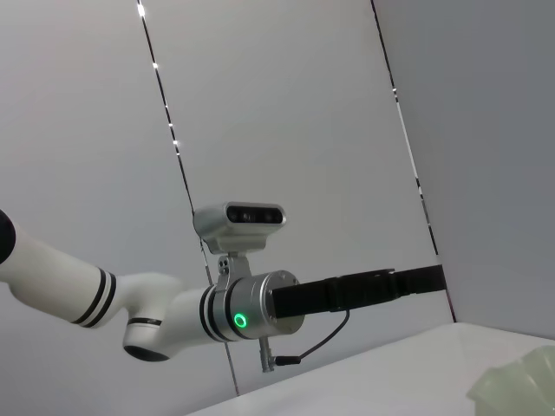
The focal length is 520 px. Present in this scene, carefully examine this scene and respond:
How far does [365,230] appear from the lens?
930mm

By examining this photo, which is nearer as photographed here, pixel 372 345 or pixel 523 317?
pixel 523 317

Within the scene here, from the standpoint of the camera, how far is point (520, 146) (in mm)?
710

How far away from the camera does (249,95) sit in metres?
0.901

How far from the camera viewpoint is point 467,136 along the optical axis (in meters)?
0.804

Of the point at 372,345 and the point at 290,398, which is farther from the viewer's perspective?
the point at 372,345

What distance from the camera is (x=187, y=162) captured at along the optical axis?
2.852 feet

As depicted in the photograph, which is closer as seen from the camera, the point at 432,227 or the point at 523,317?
the point at 523,317

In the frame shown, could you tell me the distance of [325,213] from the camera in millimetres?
916

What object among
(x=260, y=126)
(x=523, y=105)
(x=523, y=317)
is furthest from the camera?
(x=260, y=126)

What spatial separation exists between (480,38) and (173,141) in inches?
19.31

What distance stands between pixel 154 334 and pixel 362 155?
539 millimetres

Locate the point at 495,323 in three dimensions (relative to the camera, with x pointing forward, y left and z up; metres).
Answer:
(0.846, -0.339, -0.183)

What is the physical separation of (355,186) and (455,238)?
0.623 feet

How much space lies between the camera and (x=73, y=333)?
0.801 m

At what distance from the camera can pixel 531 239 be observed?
73.3 cm

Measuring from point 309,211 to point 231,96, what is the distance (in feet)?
0.774

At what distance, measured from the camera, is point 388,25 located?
0.937 m

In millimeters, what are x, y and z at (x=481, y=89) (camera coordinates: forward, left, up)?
(754, -283, 170)

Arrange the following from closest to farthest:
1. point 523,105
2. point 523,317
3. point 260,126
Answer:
point 523,105 → point 523,317 → point 260,126

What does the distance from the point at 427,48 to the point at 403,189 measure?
0.808 ft

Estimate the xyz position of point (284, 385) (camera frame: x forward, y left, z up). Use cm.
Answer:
(83.0, -0.3, -27.8)

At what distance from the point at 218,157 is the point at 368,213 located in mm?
282
